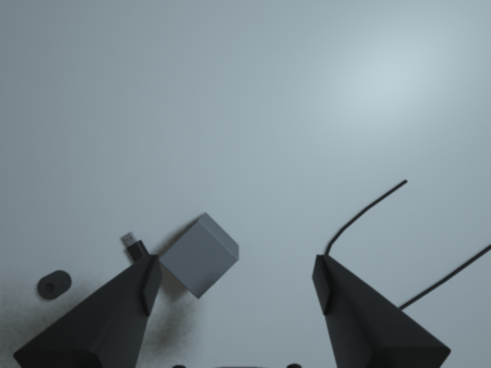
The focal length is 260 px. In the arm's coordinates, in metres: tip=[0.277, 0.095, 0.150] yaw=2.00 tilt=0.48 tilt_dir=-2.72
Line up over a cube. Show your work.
Cube: at (201, 255)
Spot straight below the gripper: (237, 223)
Offset right in the image: about -0.031 m
Offset up in the image: about -0.020 m
Image right, in the arm's axes = (cos(yaw), sin(yaw)) = (cos(2.00), sin(2.00)) = (-0.416, 0.909)
Image up, in the arm's axes = (-sin(yaw), cos(yaw)) = (-0.909, -0.416)
Move = offset right * image right + offset up * image up = -0.031 * (-0.416, 0.909) + (-0.020) * (-0.909, -0.416) = (0.031, -0.020) m
Goal = tip + move = (0.277, 0.095) + (0.031, -0.020) = (0.308, 0.075) m
Distance to move = sqrt(0.031^2 + (-0.020)^2) = 0.037 m
Lined up to begin with (within 0.02 m)? 0.037 >= 0.02, so no
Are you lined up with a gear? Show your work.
Gear: at (54, 284)
Spot straight below the gripper: (237, 223)
Offset right in the image: about -0.179 m
Offset up in the image: about -0.058 m
Image right, in the arm's axes = (cos(yaw), sin(yaw)) = (cos(2.00), sin(2.00)) = (-0.416, 0.909)
Image up, in the arm's axes = (-sin(yaw), cos(yaw)) = (-0.909, -0.416)
Move = offset right * image right + offset up * image up = -0.179 * (-0.416, 0.909) + (-0.058) * (-0.909, -0.416) = (0.127, -0.139) m
Goal = tip + move = (0.277, 0.095) + (0.127, -0.139) = (0.404, -0.044) m
Distance to move = sqrt(0.127^2 + (-0.139)^2) = 0.188 m
Lined up (within 0.02 m)? 0.188 >= 0.02, so no
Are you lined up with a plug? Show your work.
Plug: at (135, 247)
Spot straight below the gripper: (237, 223)
Offset right in the image: about -0.103 m
Offset up in the image: about -0.022 m
Image right, in the arm's axes = (cos(yaw), sin(yaw)) = (cos(2.00), sin(2.00)) = (-0.416, 0.909)
Image up, in the arm's axes = (-sin(yaw), cos(yaw)) = (-0.909, -0.416)
Move = offset right * image right + offset up * image up = -0.103 * (-0.416, 0.909) + (-0.022) * (-0.909, -0.416) = (0.063, -0.084) m
Goal = tip + move = (0.277, 0.095) + (0.063, -0.084) = (0.340, 0.011) m
Distance to move = sqrt(0.063^2 + (-0.084)^2) = 0.105 m
Lined up (within 0.02 m)? 0.105 >= 0.02, so no
